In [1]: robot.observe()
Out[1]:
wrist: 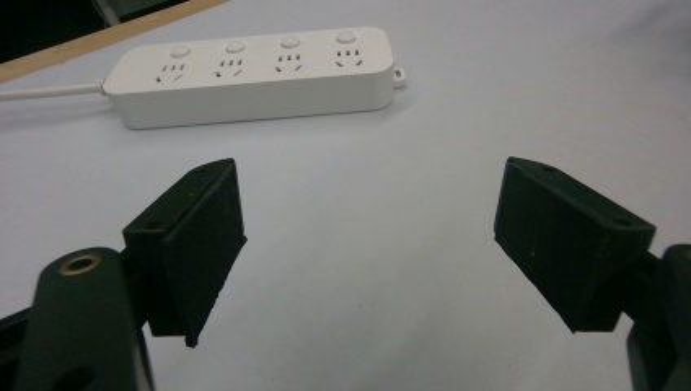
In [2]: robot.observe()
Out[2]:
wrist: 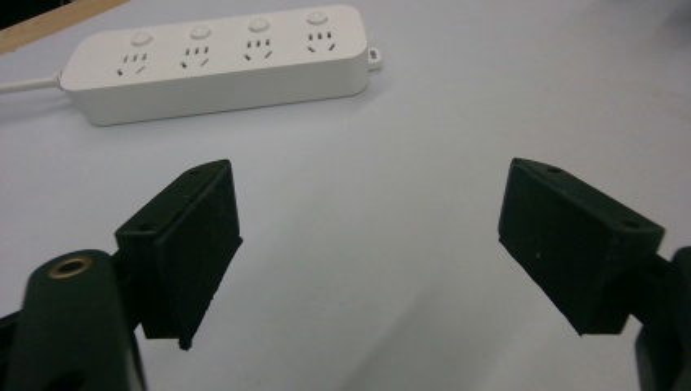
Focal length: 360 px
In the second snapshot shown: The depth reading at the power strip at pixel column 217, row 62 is 9.1 inches.
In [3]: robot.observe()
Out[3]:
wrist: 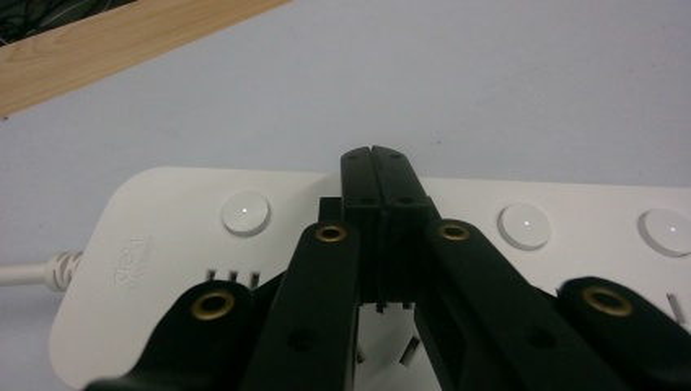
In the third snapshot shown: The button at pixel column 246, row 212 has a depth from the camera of 4.2 inches.
